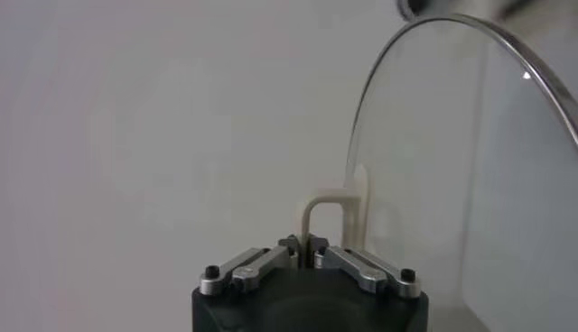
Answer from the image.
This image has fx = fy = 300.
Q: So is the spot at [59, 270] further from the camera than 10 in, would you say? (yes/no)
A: Yes
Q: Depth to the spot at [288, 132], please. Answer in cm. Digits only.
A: 59.9
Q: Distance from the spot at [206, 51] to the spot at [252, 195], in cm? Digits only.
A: 30.7
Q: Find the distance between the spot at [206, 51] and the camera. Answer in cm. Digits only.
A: 59.9
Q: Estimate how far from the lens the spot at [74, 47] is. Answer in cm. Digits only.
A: 62.7
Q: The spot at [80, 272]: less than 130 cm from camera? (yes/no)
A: Yes
